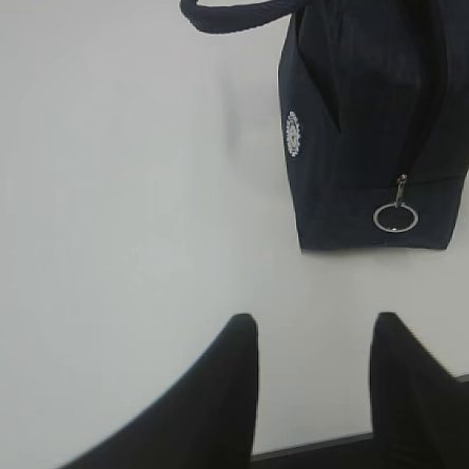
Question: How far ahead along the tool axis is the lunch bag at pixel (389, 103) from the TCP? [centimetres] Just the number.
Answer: 20.5

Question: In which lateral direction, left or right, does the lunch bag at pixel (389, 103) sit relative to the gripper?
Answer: right

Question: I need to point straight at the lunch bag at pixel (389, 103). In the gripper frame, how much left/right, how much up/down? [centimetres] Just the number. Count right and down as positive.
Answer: [4.6, -2.4]

